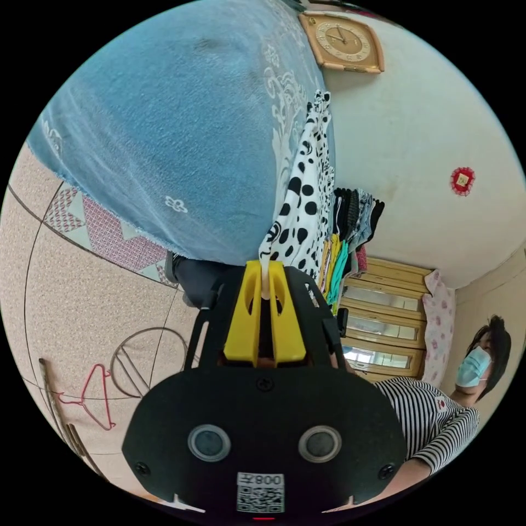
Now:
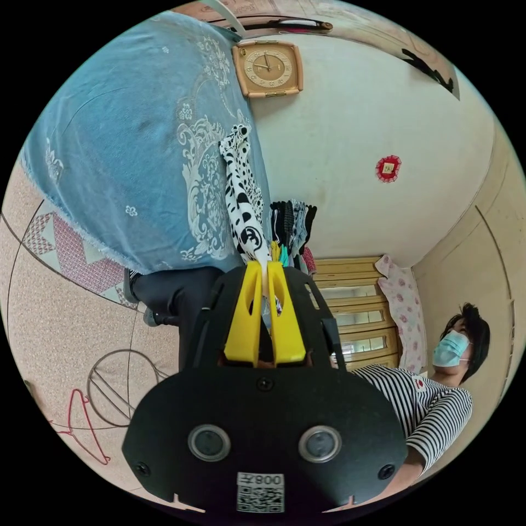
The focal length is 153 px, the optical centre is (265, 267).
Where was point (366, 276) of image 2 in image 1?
[413, 288]
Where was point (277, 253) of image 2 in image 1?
[337, 248]
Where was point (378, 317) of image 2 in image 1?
[411, 335]
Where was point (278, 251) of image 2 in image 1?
[338, 246]
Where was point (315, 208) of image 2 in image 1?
[382, 204]
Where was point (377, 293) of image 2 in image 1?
[418, 310]
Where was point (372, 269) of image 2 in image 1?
[420, 282]
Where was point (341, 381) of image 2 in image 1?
on the gripper
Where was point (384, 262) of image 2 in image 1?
[434, 277]
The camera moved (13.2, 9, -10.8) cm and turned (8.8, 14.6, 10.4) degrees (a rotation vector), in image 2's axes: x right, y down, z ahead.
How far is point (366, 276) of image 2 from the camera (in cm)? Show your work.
Same point in image 1: (413, 288)
Lens distortion: too large to triangulate
Estimated depth ≈ 241.9 cm
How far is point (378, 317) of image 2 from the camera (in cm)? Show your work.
Same point in image 1: (411, 335)
Lens distortion: too large to triangulate
Estimated depth ≈ 212.7 cm
